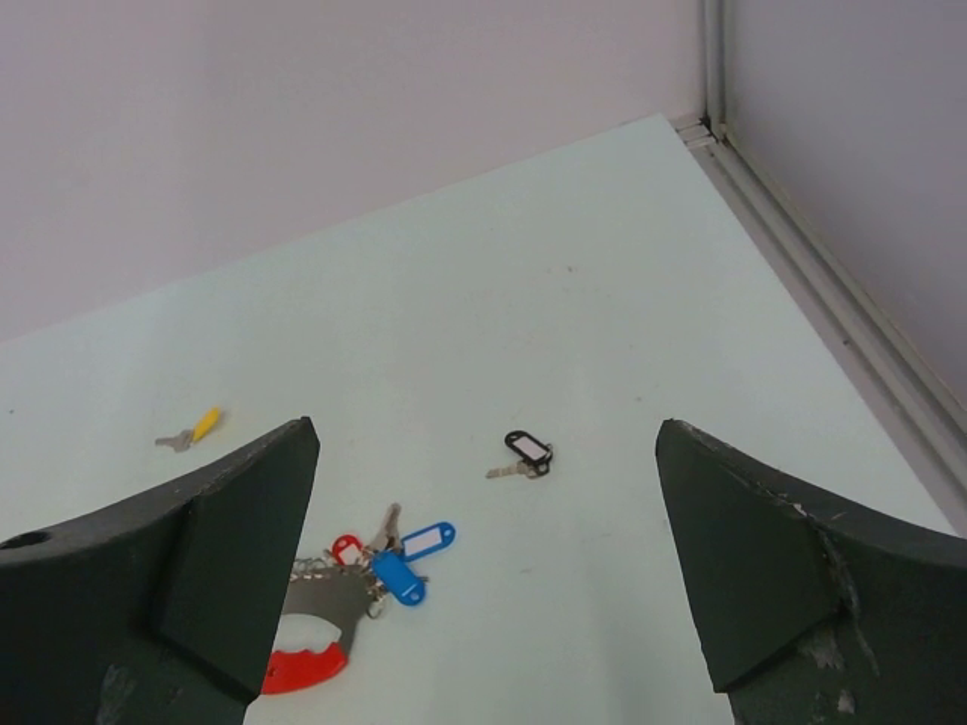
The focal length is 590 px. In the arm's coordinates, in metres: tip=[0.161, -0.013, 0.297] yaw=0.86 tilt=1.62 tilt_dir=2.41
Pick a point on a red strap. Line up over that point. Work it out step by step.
Red strap: at (293, 671)
Going straight down, the gripper lands at: (638, 699)
Offset right in the picture: about -0.238 m
Offset up in the picture: about 0.031 m
Picture right, in the arm's axes = (cos(yaw), sin(yaw)) = (cos(0.86), sin(0.86)) = (0.652, 0.758)
Picture up, in the arm's axes = (-sin(yaw), cos(yaw)) = (-0.758, 0.652)
Move = offset right * picture right + offset up * picture up = -0.238 * (0.652, 0.758) + 0.031 * (-0.758, 0.652) = (-0.179, -0.160) m
New position = tip + move = (0.161, -0.013) + (-0.179, -0.160) = (-0.018, -0.173) m
Distance to move = sqrt((-0.179)^2 + (-0.160)^2) = 0.240 m
Lined up before the move (within 0.02 m)? 0.240 >= 0.02, so no
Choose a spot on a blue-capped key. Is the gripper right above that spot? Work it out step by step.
Blue-capped key: at (434, 536)
Going straight down, the gripper lands at: (638, 699)
Offset right in the picture: about -0.137 m
Offset up in the picture: about 0.122 m
Picture right, in the arm's axes = (cos(yaw), sin(yaw)) = (cos(0.86), sin(0.86)) = (0.652, 0.758)
Picture up, in the arm's axes = (-sin(yaw), cos(yaw)) = (-0.758, 0.652)
Move = offset right * picture right + offset up * picture up = -0.137 * (0.652, 0.758) + 0.122 * (-0.758, 0.652) = (-0.182, -0.024) m
New position = tip + move = (0.161, -0.013) + (-0.182, -0.024) = (-0.021, -0.037) m
Distance to move = sqrt((-0.182)^2 + (-0.024)^2) = 0.184 m
Lined up (within 0.02 m)? 0.184 >= 0.02, so no
